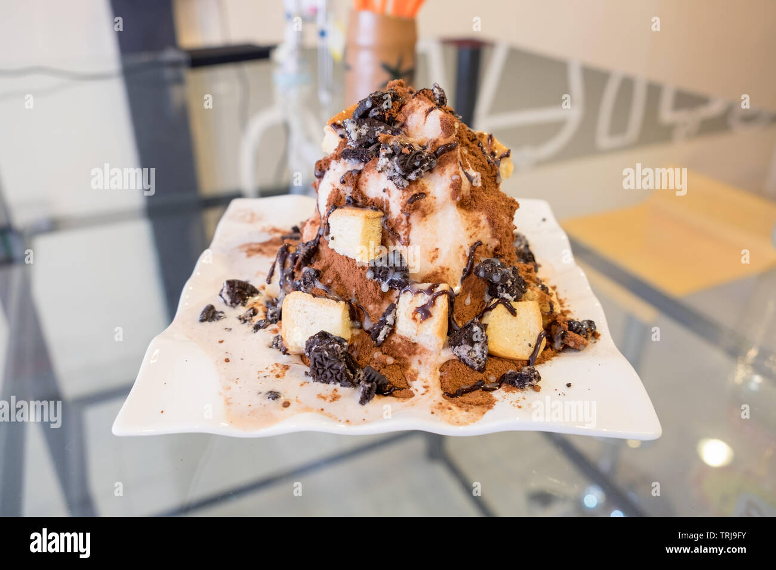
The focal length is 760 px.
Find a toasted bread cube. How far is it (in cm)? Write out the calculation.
Location: (311, 319)
Endpoints: (280, 324), (349, 313)
Size in the image = sqrt((349 - 280)**2 + (324 - 313)**2) = 70 px
Physical size ~ 3.1 cm
Distance = focal length * physical size / size in the image = 760 * 3.1 / 70 = 33.7 cm
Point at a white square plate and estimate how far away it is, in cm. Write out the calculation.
Location: (206, 401)
Endpoints: (151, 343), (633, 370)
Size in the image = sqrt((633 - 151)**2 + (370 - 343)**2) = 483 px
Physical size ~ 20.2 cm
Distance = focal length * physical size / size in the image = 760 * 20.2 / 483 = 31.8 cm
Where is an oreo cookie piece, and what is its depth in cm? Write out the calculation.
Location: (404, 162)
Endpoints: (377, 162), (435, 162)
Size in the image = 435 - 377 = 58 px
Physical size ~ 2.5 cm
Distance = focal length * physical size / size in the image = 760 * 2.5 / 58 = 32.8 cm
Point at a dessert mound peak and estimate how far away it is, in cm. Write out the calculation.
Location: (415, 182)
Endpoints: (330, 120), (514, 253)
Size in the image = sqrt((514 - 330)**2 + (253 - 120)**2) = 227 px
Physical size ~ 10.3 cm
Distance = focal length * physical size / size in the image = 760 * 10.3 / 227 = 34.5 cm
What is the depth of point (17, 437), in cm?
33.1
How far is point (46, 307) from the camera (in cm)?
41.1
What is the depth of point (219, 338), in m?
0.344
